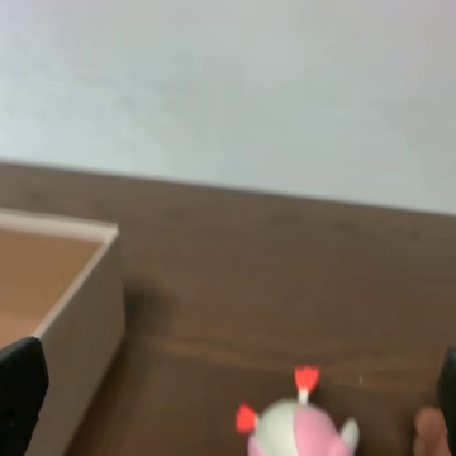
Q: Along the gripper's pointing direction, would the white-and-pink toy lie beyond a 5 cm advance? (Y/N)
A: Y
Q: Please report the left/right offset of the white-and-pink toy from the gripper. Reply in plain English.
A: The left-right offset of the white-and-pink toy with respect to the end effector is 2.9 cm to the right.
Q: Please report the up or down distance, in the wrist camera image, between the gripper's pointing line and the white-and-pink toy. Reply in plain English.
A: In the tool frame, the up-or-down offset from the tool line to the white-and-pink toy is 12.8 cm down.
